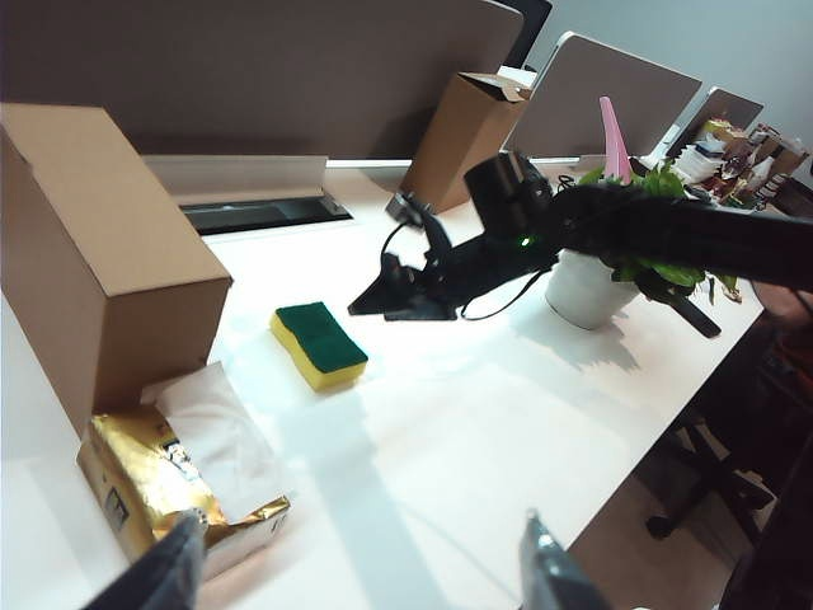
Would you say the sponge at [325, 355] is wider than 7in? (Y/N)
N
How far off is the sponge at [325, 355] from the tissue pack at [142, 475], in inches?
10in
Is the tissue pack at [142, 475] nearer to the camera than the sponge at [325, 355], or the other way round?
the tissue pack
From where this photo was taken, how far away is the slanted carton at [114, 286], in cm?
38cm
